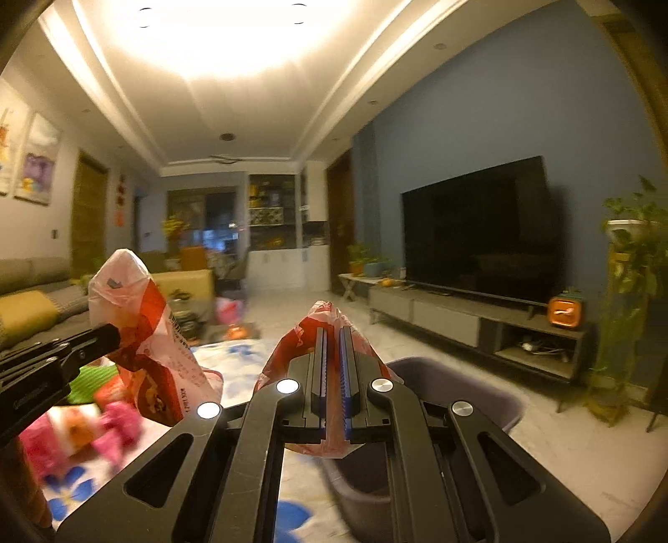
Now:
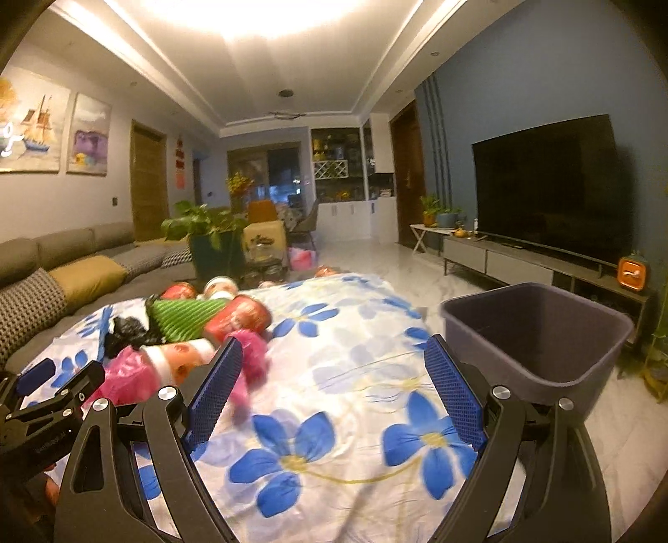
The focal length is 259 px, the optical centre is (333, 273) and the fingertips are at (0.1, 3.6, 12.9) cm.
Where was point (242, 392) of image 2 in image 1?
[115, 454]
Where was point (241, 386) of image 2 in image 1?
[114, 450]
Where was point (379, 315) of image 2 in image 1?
[241, 395]
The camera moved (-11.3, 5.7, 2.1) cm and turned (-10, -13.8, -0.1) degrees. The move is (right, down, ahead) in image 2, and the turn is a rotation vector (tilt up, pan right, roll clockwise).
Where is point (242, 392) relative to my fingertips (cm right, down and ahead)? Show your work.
Match in image 1: (115, 454)
Lens distortion: too large to triangulate
Depth by eye: about 22.6 cm
Right of the camera: about -9.0 cm
Down from the camera: about 11.7 cm
Offset = (right, down, depth) - fingertips = (-9.0, 11.7, 22.6) - (0.1, 3.6, 12.9) = (-9.1, 8.1, 9.7) cm
Between the fingers? no
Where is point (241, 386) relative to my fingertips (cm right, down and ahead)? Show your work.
Match in image 1: (114, 450)
Lens distortion: too large to triangulate
Depth by eye: about 22.8 cm
Right of the camera: about -9.1 cm
Down from the camera: about 11.2 cm
Offset = (right, down, depth) - fingertips = (-9.1, 11.2, 22.8) - (0.1, 3.6, 12.9) = (-9.2, 7.6, 9.9) cm
Between the fingers? no
